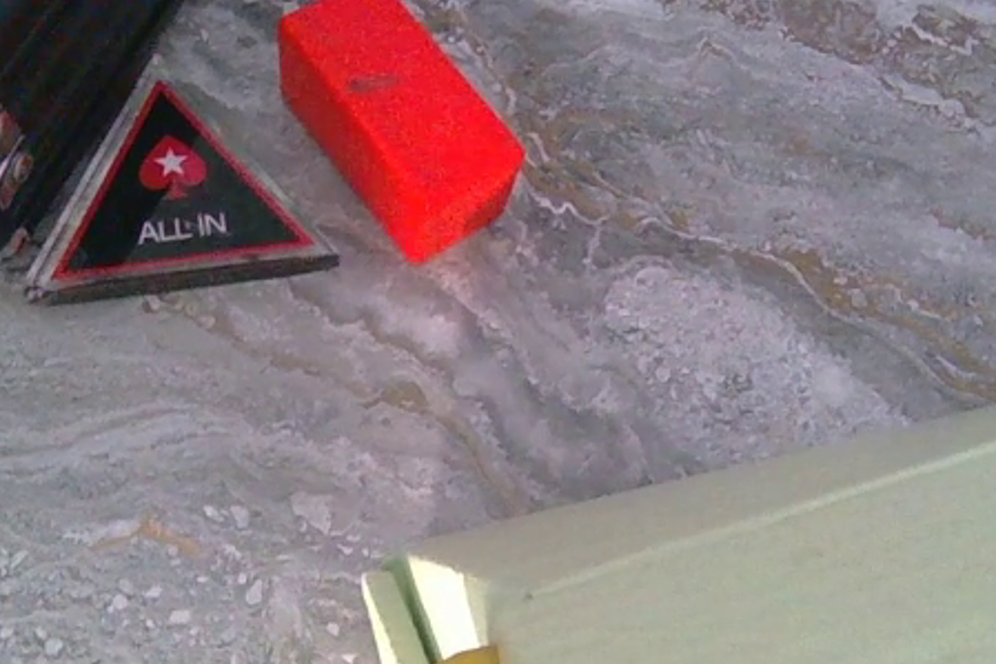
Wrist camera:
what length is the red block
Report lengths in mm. 65
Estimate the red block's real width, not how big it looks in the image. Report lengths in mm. 39
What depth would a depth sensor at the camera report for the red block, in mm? 198
